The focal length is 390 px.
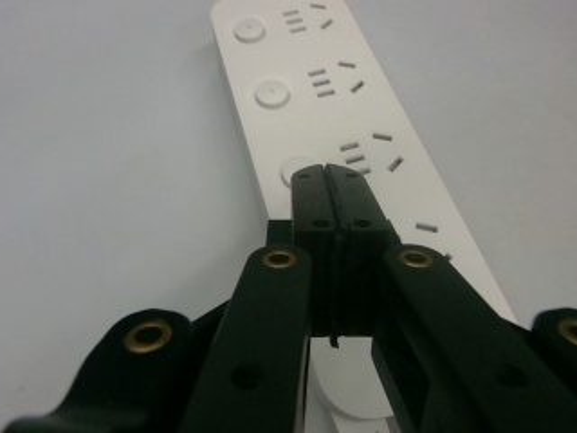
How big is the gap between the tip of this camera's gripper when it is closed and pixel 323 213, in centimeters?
1.9

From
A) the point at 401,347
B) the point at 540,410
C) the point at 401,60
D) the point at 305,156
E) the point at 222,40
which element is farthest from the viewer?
the point at 401,60

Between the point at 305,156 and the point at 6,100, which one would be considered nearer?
the point at 305,156

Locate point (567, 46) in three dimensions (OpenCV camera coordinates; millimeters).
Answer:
(158, -96, 216)

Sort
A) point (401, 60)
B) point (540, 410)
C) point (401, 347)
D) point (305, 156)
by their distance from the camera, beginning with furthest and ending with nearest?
point (401, 60), point (305, 156), point (401, 347), point (540, 410)

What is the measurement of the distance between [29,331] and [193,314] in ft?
0.232

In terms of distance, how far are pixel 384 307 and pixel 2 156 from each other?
0.722 feet

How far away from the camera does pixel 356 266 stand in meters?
0.086

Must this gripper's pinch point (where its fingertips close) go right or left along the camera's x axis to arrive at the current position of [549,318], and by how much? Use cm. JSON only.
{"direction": "right", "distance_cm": 3.0}

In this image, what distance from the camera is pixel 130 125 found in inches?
8.35

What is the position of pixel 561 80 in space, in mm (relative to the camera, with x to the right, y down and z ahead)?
(147, -73, 207)

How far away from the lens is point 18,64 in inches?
9.40

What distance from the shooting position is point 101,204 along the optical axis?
192mm

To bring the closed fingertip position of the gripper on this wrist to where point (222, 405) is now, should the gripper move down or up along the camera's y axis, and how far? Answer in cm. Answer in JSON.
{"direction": "down", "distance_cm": 2.1}

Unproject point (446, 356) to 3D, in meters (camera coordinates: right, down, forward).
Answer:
(0.022, 0.020, 0.054)

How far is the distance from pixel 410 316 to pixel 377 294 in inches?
0.77

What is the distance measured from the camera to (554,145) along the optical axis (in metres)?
0.190

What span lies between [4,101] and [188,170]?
12.4cm

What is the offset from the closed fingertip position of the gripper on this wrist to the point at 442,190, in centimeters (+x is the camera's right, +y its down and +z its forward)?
(4.5, -1.2, 3.3)

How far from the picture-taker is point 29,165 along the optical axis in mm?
205

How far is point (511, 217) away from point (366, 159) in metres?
0.076

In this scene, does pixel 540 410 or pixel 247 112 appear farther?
pixel 247 112

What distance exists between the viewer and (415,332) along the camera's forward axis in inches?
2.49

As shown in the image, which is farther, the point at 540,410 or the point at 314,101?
the point at 314,101

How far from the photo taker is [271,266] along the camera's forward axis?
7.6cm

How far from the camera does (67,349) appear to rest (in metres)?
0.163

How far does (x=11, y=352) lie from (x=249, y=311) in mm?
154
